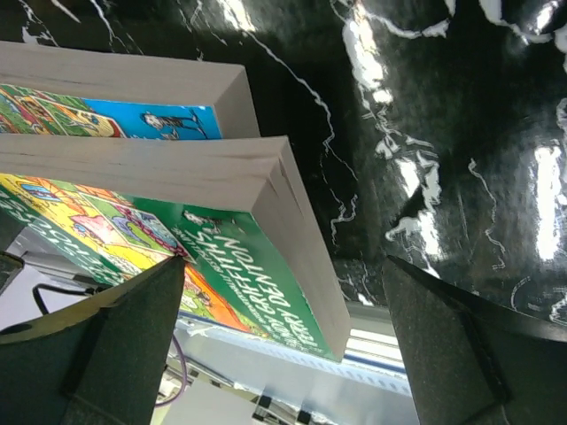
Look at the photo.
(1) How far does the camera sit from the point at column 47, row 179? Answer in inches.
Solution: The point at column 47, row 179 sits about 5.1in away.
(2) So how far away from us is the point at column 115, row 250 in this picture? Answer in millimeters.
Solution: 171mm.
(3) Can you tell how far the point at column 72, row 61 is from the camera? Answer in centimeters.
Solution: Roughly 13.0cm from the viewpoint.
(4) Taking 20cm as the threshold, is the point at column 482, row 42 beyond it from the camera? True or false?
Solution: false
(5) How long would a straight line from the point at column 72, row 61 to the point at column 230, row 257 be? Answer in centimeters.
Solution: I'd say 9.6cm.
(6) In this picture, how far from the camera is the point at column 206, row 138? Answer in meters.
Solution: The camera is 0.112m from the point at column 206, row 138.
